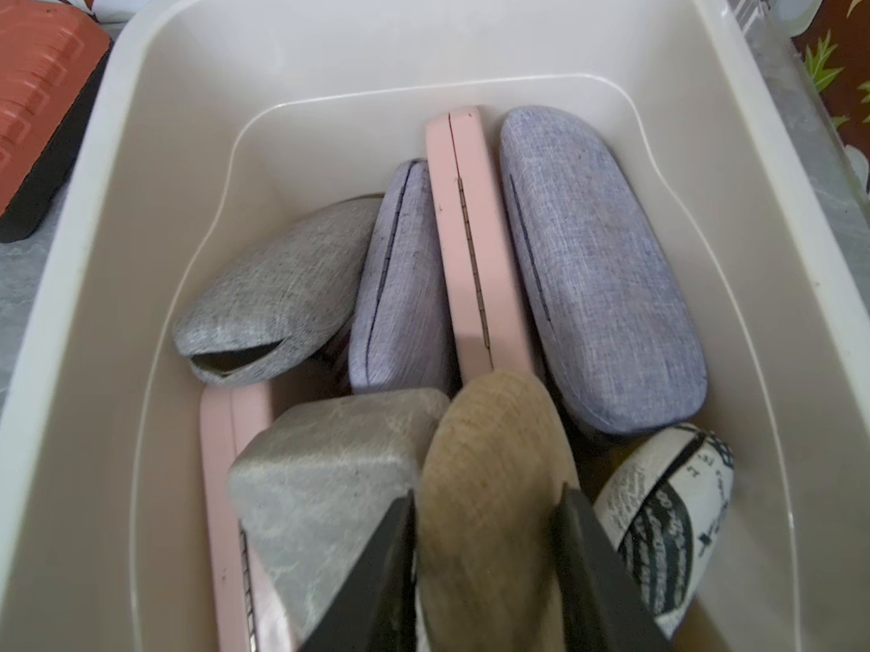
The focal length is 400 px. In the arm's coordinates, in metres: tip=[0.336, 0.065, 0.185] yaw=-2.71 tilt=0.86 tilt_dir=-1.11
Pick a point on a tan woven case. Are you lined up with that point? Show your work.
Tan woven case: at (491, 430)
Where the gripper would land if lowered straight down: (475, 521)
Error right in the picture ~ 0.004 m
Error up in the picture ~ 0.018 m
Picture right, in the arm's axes = (cos(yaw), sin(yaw)) = (cos(-2.71), sin(-2.71)) = (-0.908, -0.418)
Picture up, in the arm's axes = (-sin(yaw), cos(yaw)) = (0.418, -0.908)
Move = error right * picture right + error up * picture up = 0.004 * (-0.908, -0.418) + 0.018 * (0.418, -0.908) = (0.004, -0.018) m
New position = tip + move = (0.336, 0.065) + (0.004, -0.018) = (0.340, 0.047) m
Distance to move = sqrt(0.004**2 + (-0.018)**2) = 0.018 m
Lined up (within 0.02 m)? 0.018 < 0.02, so yes
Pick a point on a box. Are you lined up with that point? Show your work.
Box: at (87, 244)
Where the gripper would land if lowered straight down: (475, 521)
Error right in the picture ~ -0.117 m
Error up in the picture ~ 0.068 m
Picture right, in the arm's axes = (cos(yaw), sin(yaw)) = (cos(-2.71), sin(-2.71)) = (-0.908, -0.418)
Picture up, in the arm's axes = (-sin(yaw), cos(yaw)) = (0.418, -0.908)
Move = error right * picture right + error up * picture up = -0.117 * (-0.908, -0.418) + 0.068 * (0.418, -0.908) = (0.135, -0.013) m
New position = tip + move = (0.336, 0.065) + (0.135, -0.013) = (0.471, 0.052) m
Distance to move = sqrt(0.135**2 + (-0.013)**2) = 0.136 m
Lined up (within 0.02 m)? 0.136 >= 0.02, so no
